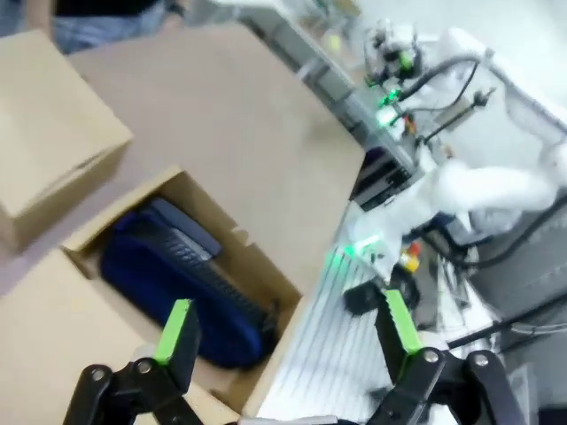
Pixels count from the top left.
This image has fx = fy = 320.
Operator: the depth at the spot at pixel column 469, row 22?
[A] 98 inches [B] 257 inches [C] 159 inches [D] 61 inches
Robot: A
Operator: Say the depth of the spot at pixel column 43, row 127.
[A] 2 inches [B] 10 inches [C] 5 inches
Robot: B
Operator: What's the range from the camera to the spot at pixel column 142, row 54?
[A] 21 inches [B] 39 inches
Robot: A
